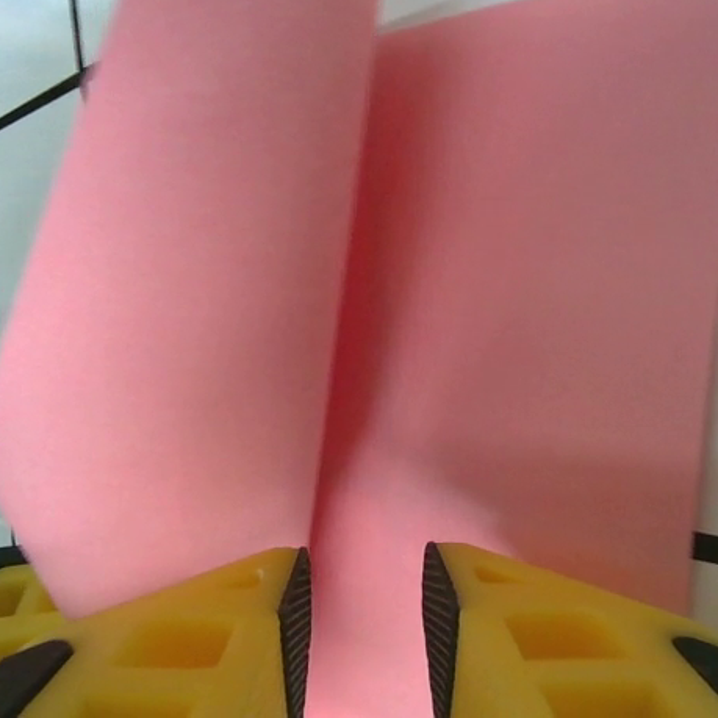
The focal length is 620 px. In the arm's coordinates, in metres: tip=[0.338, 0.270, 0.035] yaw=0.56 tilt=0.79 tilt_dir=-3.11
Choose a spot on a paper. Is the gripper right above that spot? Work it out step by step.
Paper: at (542, 280)
Going straight down, the gripper lands at: (449, 531)
Offset right in the image ~ 0.018 m
Offset up in the image ~ 0.044 m
Image right, in the arm's axes = (cos(yaw), sin(yaw)) = (cos(0.56), sin(0.56)) = (0.847, 0.531)
Image up, in the arm's axes = (-sin(yaw), cos(yaw)) = (-0.531, 0.847)
Move = offset right * image right + offset up * image up = 0.018 * (0.847, 0.531) + 0.044 * (-0.531, 0.847) = (-0.008, 0.047) m
New position = tip + move = (0.338, 0.270) + (-0.008, 0.047) = (0.330, 0.317) m
Distance to move = sqrt((-0.008)**2 + 0.047**2) = 0.048 m
Lined up (within 0.02 m)? 0.048 >= 0.02, so no
